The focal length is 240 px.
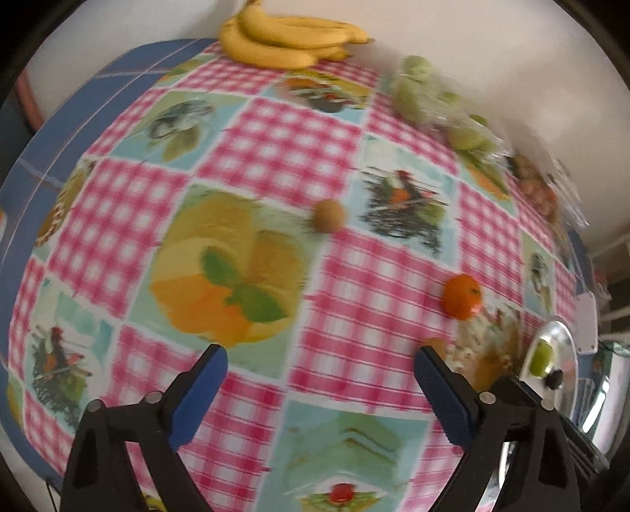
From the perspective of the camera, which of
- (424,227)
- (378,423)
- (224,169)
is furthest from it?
(424,227)

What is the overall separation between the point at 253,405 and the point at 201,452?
5.5 centimetres

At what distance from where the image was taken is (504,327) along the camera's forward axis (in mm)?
201

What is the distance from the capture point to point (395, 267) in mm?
187

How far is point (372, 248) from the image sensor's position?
187 millimetres

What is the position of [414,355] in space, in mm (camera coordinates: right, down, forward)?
(73, 61, 170)

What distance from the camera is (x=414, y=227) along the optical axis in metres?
0.203

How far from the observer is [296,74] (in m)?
0.241

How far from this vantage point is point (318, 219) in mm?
166

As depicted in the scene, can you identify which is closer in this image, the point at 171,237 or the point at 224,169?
the point at 171,237

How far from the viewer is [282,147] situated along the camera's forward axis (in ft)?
0.642

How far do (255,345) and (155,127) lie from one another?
0.243m

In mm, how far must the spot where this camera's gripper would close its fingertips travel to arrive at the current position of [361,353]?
48

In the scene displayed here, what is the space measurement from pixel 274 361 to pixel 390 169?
7.93 inches

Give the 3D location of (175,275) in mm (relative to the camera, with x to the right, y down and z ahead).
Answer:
(-101, -1, 148)

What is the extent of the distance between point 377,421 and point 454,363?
0.085m

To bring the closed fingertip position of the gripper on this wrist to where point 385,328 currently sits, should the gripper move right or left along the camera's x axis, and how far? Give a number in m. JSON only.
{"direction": "right", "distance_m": 0.049}

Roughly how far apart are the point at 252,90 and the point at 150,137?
0.127 metres

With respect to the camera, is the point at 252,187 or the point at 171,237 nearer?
the point at 171,237

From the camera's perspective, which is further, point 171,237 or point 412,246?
point 412,246

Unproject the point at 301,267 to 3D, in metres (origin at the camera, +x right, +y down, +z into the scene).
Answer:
(-0.012, -0.007, 0.170)

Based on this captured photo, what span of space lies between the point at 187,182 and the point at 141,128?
0.118m

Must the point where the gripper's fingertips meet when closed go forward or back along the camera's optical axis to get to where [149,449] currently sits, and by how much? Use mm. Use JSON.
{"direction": "back", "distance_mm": 90}

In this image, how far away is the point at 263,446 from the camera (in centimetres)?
12.9

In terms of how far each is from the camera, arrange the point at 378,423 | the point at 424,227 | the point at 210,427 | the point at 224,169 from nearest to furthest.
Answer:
the point at 210,427, the point at 378,423, the point at 224,169, the point at 424,227

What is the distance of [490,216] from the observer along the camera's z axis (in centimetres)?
23.9

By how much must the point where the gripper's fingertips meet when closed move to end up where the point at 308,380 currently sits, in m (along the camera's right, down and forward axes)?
(-0.007, 0.033, 0.019)
